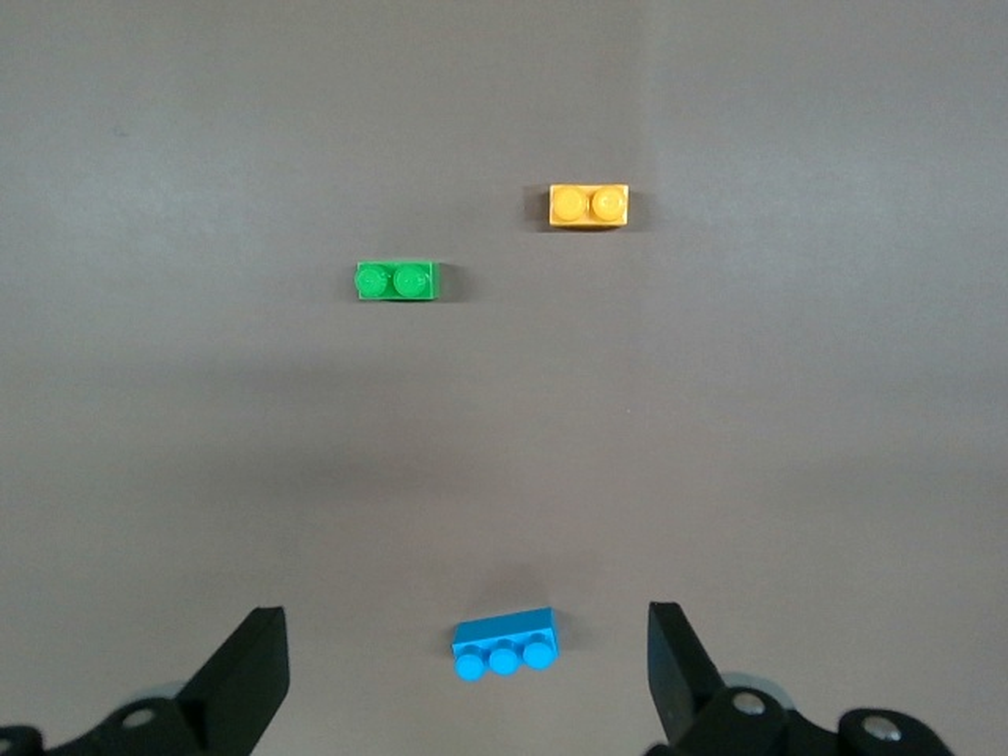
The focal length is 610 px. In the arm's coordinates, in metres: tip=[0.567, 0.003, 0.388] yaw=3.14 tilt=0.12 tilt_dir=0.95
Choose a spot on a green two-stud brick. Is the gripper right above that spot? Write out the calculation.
Green two-stud brick: pixel (383, 279)
Where the gripper would land: (526, 374)
Error right in the picture ≈ -0.111 m
Error up in the picture ≈ 0.088 m
Picture right, in the arm's axes = (cos(yaw), sin(yaw)) = (cos(3.14), sin(3.14)) = (-1.000, 0.002)
Picture up, in the arm's axes = (-sin(yaw), cos(yaw)) = (-0.002, -1.000)
Move = error right × picture right + error up × picture up = -0.111 × (-1.000, 0.002) + 0.088 × (-0.002, -1.000) = (0.111, -0.088) m
Goal = tip + move = (0.567, 0.003) + (0.111, -0.088) = (0.678, -0.085) m
Length of the move = √(0.111² + (-0.088)²) = 0.142 m
Lined up (within 0.02 m)? 0.142 ≥ 0.02, so no
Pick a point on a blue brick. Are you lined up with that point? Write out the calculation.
Blue brick: pixel (506, 641)
Where the gripper would land: (526, 374)
Error right in the picture ≈ -0.021 m
Error up in the picture ≈ -0.239 m
Picture right, in the arm's axes = (cos(yaw), sin(yaw)) = (cos(3.14), sin(3.14)) = (-1.000, 0.002)
Picture up, in the arm's axes = (-sin(yaw), cos(yaw)) = (-0.002, -1.000)
Move = error right × picture right + error up × picture up = -0.021 × (-1.000, 0.002) + (-0.239) × (-0.002, -1.000) = (0.021, 0.239) m
Goal = tip + move = (0.567, 0.003) + (0.021, 0.239) = (0.588, 0.242) m
Length of the move = √(0.021² + 0.239²) = 0.240 m
Lined up (within 0.02 m)? 0.240 ≥ 0.02, so no
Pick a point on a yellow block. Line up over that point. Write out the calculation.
Yellow block: pixel (578, 205)
Where the gripper would land: (526, 374)
Error right in the picture ≈ 0.046 m
Error up in the picture ≈ 0.142 m
Picture right, in the arm's axes = (cos(yaw), sin(yaw)) = (cos(3.14), sin(3.14)) = (-1.000, 0.002)
Picture up, in the arm's axes = (-sin(yaw), cos(yaw)) = (-0.002, -1.000)
Move = error right × picture right + error up × picture up = 0.046 × (-1.000, 0.002) + 0.142 × (-0.002, -1.000) = (-0.046, -0.142) m
Goal = tip + move = (0.567, 0.003) + (-0.046, -0.142) = (0.521, -0.139) m
Length of the move = √((-0.046)² + (-0.142)²) = 0.149 m
Lined up already (within 0.02 m)? 0.149 ≥ 0.02, so no
